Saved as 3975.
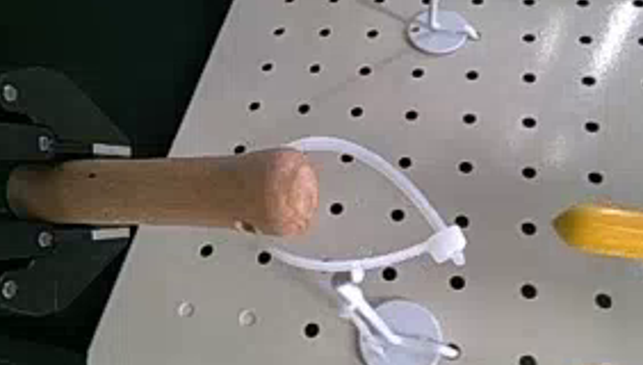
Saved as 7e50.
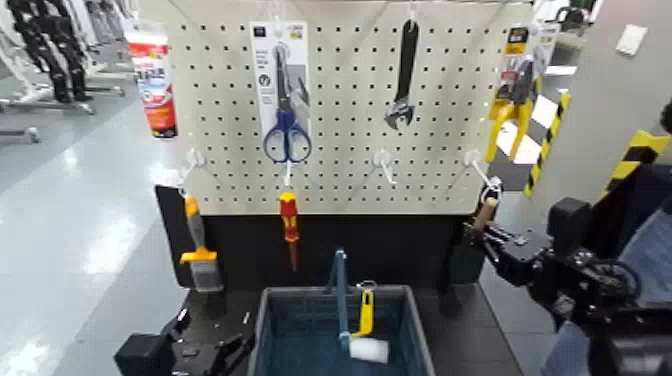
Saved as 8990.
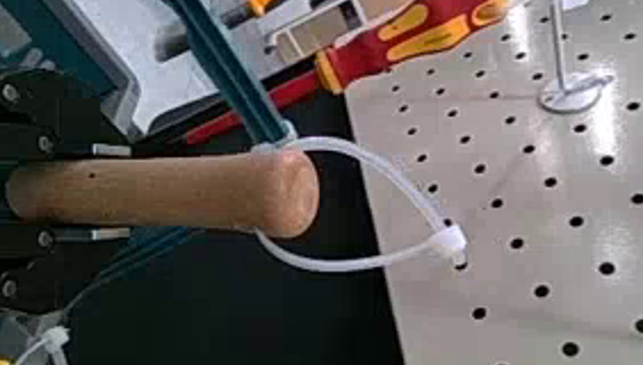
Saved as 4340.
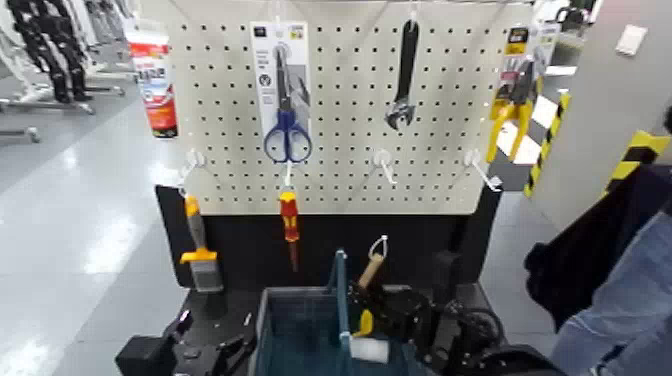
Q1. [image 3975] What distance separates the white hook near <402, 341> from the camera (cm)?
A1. 19.6 centimeters

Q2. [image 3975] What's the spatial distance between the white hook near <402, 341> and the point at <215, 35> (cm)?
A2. 24.6 centimeters

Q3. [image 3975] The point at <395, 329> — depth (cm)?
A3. 20.0 centimeters

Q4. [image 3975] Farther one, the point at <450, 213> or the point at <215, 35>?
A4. the point at <215, 35>

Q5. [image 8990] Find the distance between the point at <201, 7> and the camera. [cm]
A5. 14.4 centimeters

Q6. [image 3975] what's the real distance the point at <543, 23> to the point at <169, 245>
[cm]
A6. 23.2 centimeters

